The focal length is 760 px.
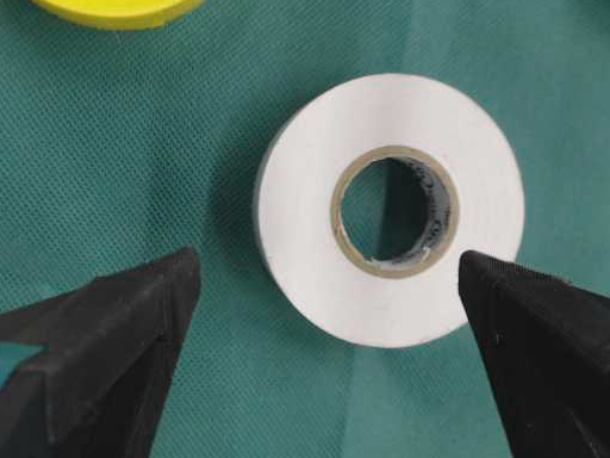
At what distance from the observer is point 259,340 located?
219 millimetres

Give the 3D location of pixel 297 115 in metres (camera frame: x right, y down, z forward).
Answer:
(-0.002, -0.030, 0.202)

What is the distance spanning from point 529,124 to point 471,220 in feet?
0.14

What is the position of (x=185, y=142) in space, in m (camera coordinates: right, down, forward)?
(-0.033, -0.024, 0.213)

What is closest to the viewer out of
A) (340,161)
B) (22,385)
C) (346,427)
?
(22,385)

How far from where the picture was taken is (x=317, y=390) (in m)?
0.22

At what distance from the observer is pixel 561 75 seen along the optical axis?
232mm

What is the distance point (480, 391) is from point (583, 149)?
8.1cm

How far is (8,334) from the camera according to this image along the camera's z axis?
0.371 feet

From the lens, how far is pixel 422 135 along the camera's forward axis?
0.681 ft

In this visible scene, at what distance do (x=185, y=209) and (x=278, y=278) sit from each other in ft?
0.11

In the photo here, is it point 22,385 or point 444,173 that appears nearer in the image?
point 22,385

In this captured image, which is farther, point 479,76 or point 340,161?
point 479,76

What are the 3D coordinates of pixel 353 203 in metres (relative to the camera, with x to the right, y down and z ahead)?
(0.014, -0.008, 0.223)

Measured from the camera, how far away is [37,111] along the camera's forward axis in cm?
20.5

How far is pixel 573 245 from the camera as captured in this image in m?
0.24

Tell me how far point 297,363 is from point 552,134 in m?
0.10

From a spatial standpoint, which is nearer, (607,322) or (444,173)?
(607,322)

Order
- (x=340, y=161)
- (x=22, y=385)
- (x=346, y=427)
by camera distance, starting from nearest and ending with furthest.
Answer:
(x=22, y=385) → (x=340, y=161) → (x=346, y=427)

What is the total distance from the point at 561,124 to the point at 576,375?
0.15 meters

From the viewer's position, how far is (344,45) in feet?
0.72

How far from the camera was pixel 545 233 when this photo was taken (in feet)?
0.77

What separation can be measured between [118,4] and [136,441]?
109mm
